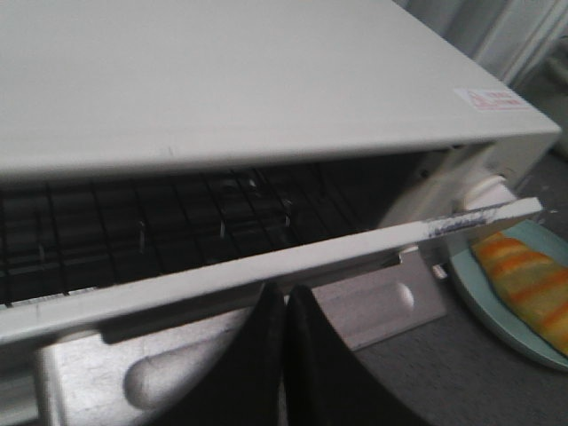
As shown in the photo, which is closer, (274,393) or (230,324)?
(274,393)

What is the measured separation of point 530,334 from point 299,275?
1.132 feet

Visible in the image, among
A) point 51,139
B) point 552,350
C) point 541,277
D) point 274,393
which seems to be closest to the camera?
point 274,393

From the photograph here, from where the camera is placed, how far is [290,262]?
116mm

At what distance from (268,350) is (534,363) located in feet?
1.202

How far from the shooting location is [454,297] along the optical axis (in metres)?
0.385

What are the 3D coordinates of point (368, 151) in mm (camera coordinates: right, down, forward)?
(36, -19, 185)

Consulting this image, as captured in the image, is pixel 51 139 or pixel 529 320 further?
pixel 529 320

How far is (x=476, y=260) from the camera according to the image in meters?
0.424

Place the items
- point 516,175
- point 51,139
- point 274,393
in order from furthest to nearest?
point 516,175 → point 51,139 → point 274,393

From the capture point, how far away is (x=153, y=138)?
12.8 centimetres

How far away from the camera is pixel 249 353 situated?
79 millimetres

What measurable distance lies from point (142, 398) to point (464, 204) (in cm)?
23.6

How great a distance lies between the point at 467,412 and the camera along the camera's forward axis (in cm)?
31.5

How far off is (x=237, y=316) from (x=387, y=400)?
0.161 feet

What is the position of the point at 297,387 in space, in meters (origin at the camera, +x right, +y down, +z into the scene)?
(0.002, 0.034, 0.077)

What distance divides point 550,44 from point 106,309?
33.60 inches

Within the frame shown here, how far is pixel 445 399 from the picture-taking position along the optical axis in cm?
31.7

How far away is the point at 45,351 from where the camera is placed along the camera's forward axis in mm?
89

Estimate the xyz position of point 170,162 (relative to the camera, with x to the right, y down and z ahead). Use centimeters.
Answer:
(-3.3, -0.9, 12.6)

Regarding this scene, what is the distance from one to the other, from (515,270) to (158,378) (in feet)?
1.304

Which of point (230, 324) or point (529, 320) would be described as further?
point (529, 320)

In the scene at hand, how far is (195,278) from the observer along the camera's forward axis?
10.3 cm
